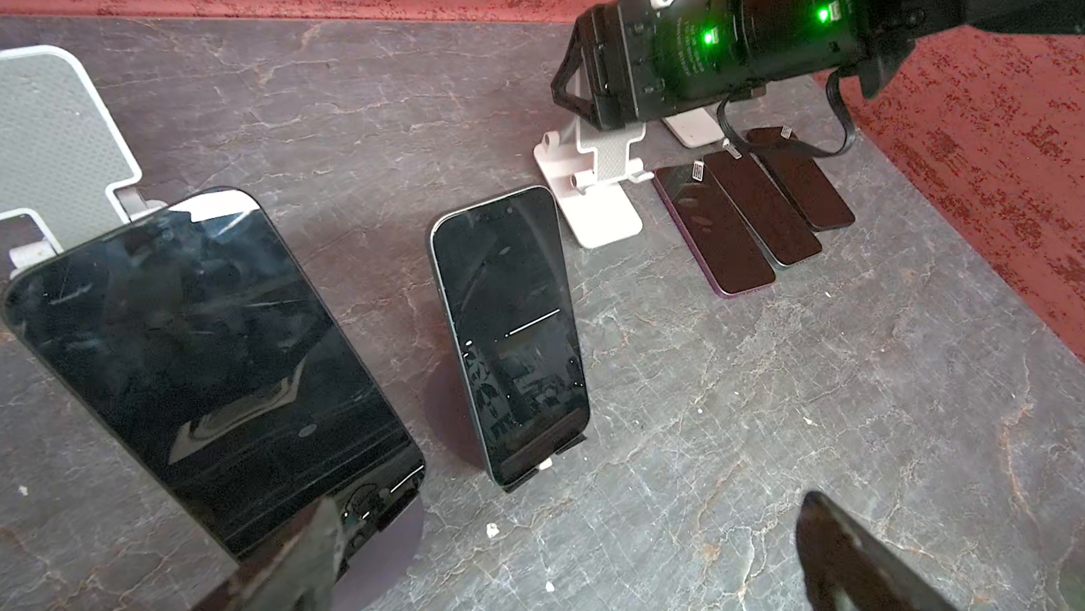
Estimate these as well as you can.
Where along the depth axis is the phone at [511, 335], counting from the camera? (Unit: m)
Roughly 0.24 metres from the viewpoint.
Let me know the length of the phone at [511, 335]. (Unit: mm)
It comes to about 145 millimetres.
